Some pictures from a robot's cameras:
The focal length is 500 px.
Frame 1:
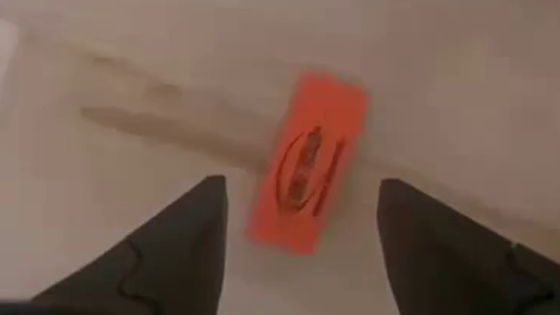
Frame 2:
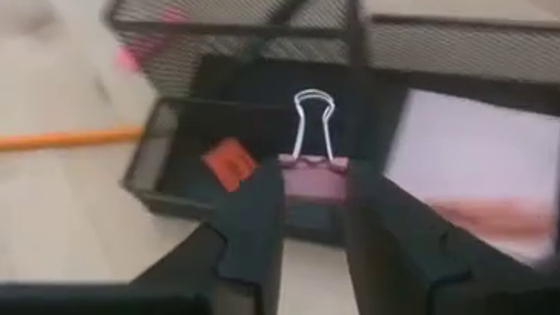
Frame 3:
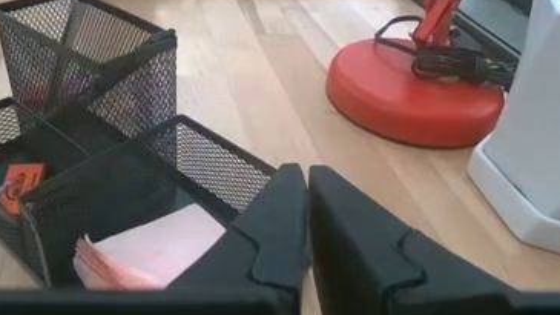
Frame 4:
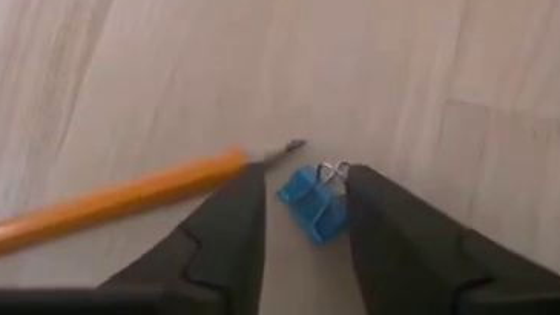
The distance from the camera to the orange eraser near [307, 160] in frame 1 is 0.149 metres.
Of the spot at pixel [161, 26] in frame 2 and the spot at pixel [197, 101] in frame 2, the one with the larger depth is the spot at pixel [197, 101] in frame 2.
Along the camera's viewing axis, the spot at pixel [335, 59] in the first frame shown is 0.144 metres out.
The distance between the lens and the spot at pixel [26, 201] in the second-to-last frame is 0.217 metres.
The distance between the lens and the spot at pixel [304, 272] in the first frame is 0.156 metres.
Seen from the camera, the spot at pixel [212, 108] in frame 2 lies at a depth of 0.248 metres.
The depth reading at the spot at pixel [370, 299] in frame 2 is 0.088 metres.
